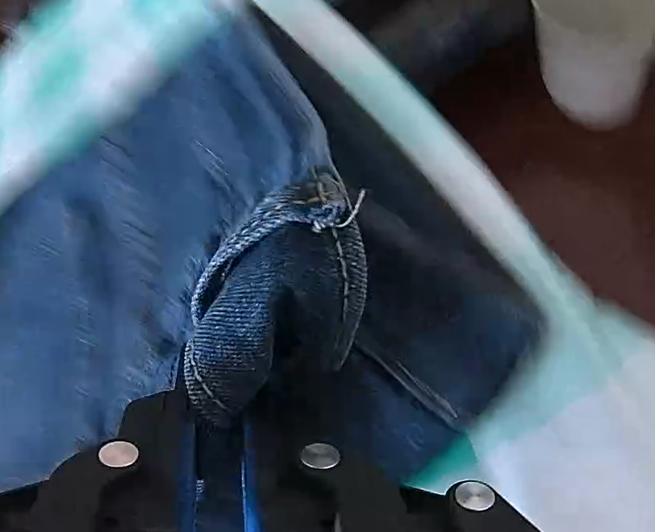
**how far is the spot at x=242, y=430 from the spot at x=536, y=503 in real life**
Around 9.4 cm.

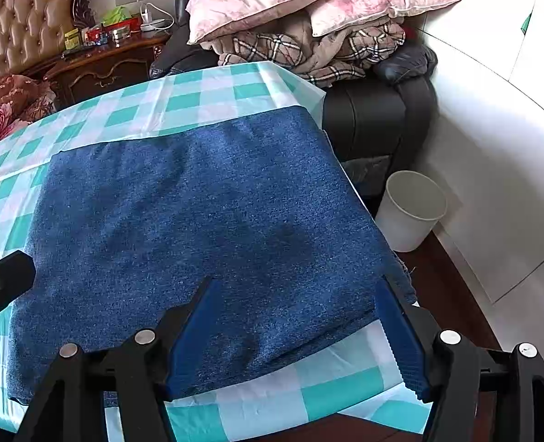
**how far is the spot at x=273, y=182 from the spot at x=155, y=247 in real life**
Around 11.1 cm.

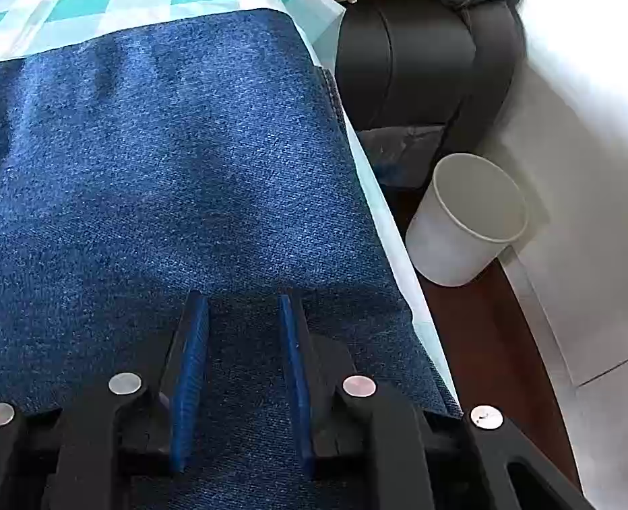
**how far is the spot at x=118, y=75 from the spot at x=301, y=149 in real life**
Around 8.7 cm.

